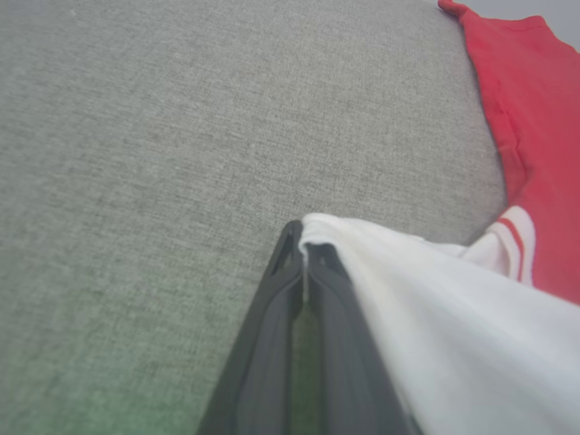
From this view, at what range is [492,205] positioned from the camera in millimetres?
118

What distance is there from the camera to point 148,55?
0.455 feet

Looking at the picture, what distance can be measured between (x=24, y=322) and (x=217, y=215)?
63 mm

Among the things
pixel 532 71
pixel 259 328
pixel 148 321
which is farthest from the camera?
pixel 532 71

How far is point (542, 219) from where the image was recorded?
0.111m

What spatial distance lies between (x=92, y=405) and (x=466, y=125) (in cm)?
18.2

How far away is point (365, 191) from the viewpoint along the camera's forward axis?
11.5 cm

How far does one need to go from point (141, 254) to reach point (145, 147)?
4.3 centimetres

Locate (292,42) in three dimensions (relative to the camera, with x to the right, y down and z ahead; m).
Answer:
(0.001, -0.094, 0.155)

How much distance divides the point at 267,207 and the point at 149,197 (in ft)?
0.136

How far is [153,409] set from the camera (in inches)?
3.30

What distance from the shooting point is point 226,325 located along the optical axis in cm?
9.3

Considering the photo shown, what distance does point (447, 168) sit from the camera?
4.89 inches

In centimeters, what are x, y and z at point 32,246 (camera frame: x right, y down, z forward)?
(-8.1, 0.9, 9.8)

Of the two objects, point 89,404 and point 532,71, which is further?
point 532,71

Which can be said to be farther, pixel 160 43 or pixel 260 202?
pixel 160 43

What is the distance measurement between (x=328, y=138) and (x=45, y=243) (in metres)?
0.107

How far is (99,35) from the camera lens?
143 millimetres

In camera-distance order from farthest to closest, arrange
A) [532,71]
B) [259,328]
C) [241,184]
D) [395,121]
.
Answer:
[532,71] > [395,121] > [241,184] > [259,328]

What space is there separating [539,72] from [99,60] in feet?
0.828

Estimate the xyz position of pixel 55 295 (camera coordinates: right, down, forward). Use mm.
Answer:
(-70, 23, 92)

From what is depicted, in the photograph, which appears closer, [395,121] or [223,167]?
[223,167]

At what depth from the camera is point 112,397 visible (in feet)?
0.276
